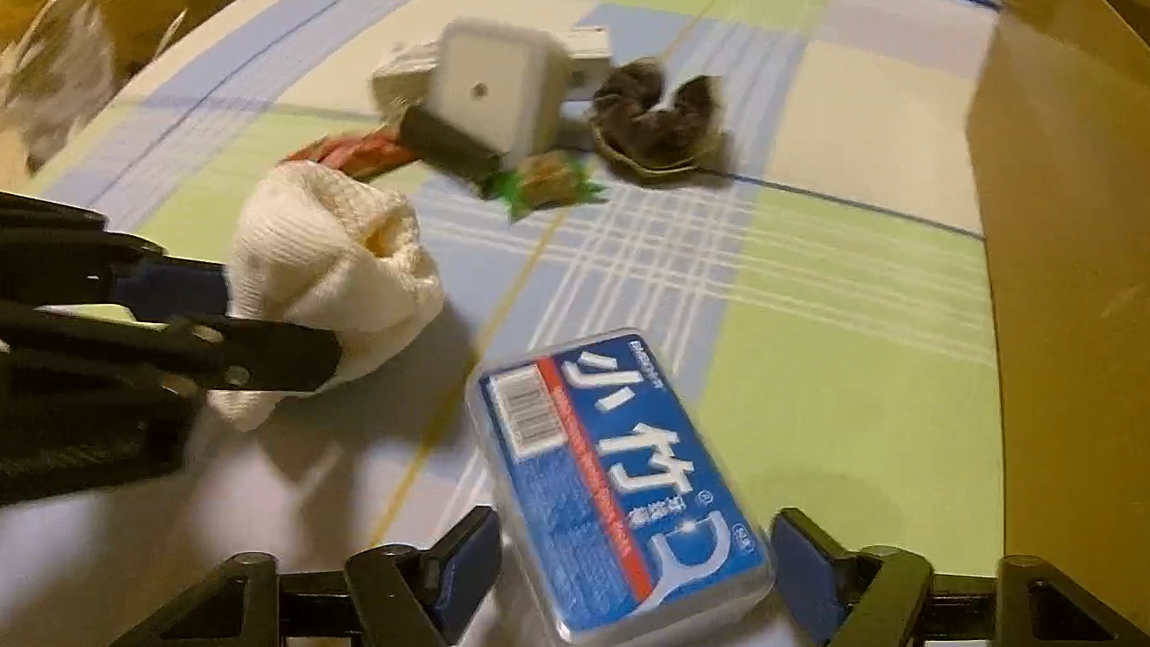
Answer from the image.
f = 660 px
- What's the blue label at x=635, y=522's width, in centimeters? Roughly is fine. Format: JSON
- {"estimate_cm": 4}
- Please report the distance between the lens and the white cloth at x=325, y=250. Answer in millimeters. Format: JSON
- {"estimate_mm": 139}
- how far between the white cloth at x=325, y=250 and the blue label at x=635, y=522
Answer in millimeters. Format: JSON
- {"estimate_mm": 93}
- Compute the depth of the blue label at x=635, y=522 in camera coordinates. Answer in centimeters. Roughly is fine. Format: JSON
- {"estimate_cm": 13}
